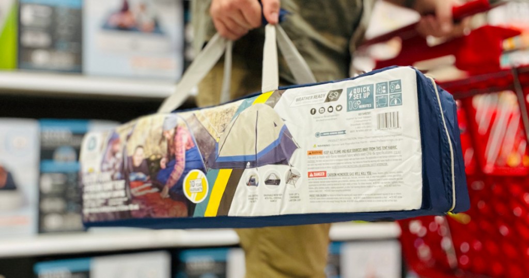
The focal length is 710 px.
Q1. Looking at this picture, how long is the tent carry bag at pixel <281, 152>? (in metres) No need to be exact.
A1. About 0.60 m.

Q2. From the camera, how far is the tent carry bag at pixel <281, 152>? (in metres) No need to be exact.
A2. About 1.13 m.

